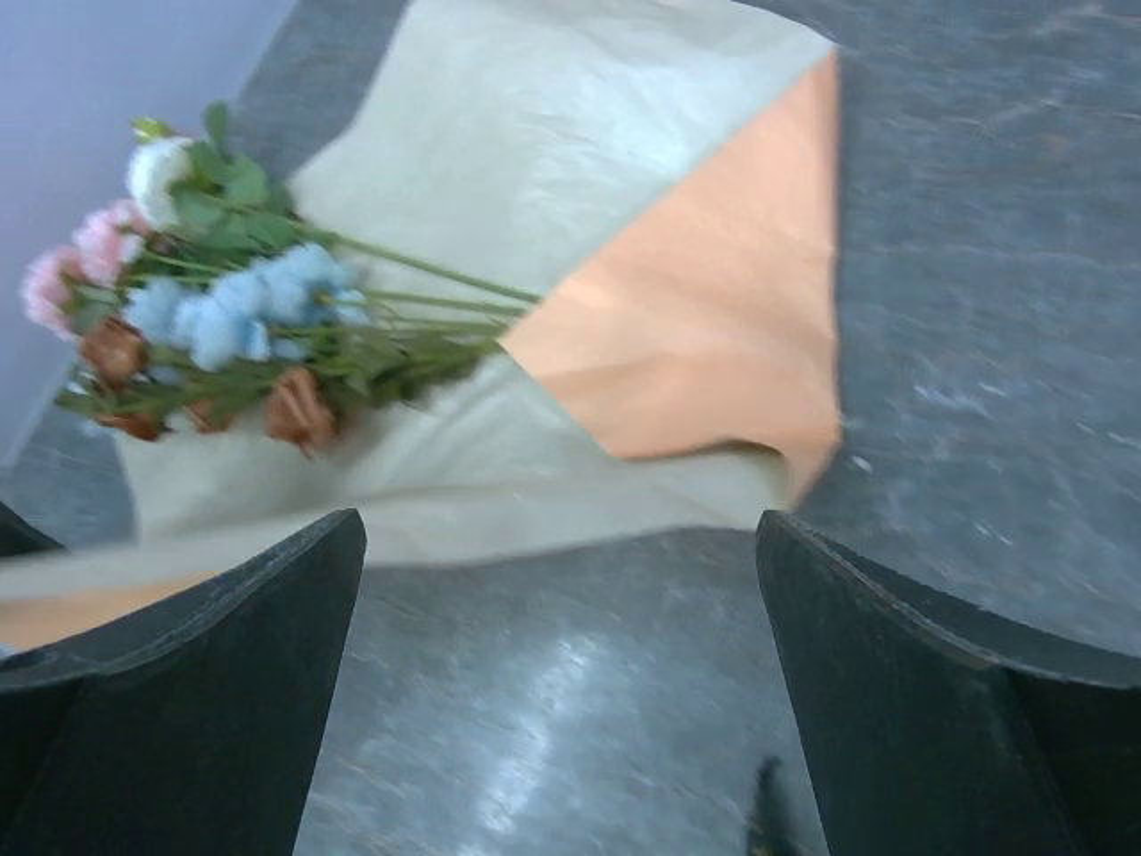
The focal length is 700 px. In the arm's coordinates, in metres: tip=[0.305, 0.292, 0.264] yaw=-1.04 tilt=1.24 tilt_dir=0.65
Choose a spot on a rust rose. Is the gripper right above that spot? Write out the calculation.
Rust rose: at (298, 419)
Where the gripper would land: (713, 621)
Gap right in the image ≈ -0.237 m
Gap up in the image ≈ 0.124 m
Image right, in the arm's axes = (cos(yaw), sin(yaw)) = (cos(-1.04), sin(-1.04)) = (0.506, -0.862)
Image up, in the arm's axes = (-sin(yaw), cos(yaw)) = (0.862, 0.506)
Move = gap right × image right + gap up × image up = -0.237 × (0.506, -0.862) + 0.124 × (0.862, 0.506) = (-0.013, 0.267) m
Target = tip + move = (0.305, 0.292) + (-0.013, 0.267) = (0.292, 0.559) m
Length of the move = √((-0.013)² + 0.267²) = 0.267 m
Lined up (within 0.02 m)? 0.267 ≥ 0.02, so no
